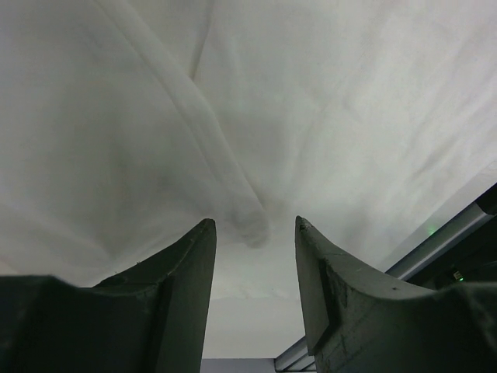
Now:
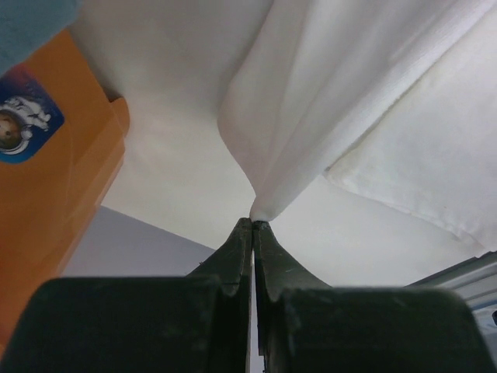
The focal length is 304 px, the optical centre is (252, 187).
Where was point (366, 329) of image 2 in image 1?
on the gripper
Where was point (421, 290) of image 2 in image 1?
on the gripper
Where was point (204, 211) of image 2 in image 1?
hidden
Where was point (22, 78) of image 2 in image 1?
out of view
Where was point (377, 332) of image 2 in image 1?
on the gripper
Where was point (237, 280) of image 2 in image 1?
on the gripper
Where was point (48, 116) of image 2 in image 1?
out of view
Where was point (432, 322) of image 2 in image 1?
on the gripper
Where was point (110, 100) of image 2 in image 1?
out of view
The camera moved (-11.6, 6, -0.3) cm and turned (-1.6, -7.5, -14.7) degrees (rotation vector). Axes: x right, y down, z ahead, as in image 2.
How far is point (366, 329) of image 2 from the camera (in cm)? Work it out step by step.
Match in image 1: it moves with the camera, so can't triangulate
Estimated depth: about 3.0 cm
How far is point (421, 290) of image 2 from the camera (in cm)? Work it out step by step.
Match in image 1: it moves with the camera, so can't triangulate
Estimated depth: about 3.3 cm
